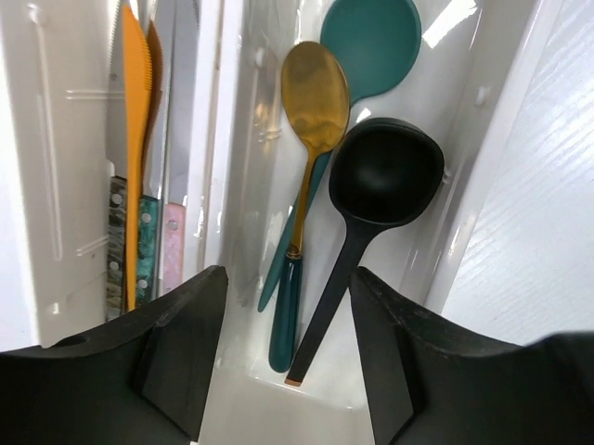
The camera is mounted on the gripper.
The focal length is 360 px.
To move the orange knife near (135, 139) onto the spot of the teal spoon near (371, 37) by the shortest path, which way does it go in the image, right or left?
(A) right
(B) left
A
If you sort the gold spoon near (315, 88) and the orange knife near (135, 139) by negative x ascending, which is at index 0, the orange knife near (135, 139) or the gold spoon near (315, 88)?
(A) the orange knife
(B) the gold spoon
B
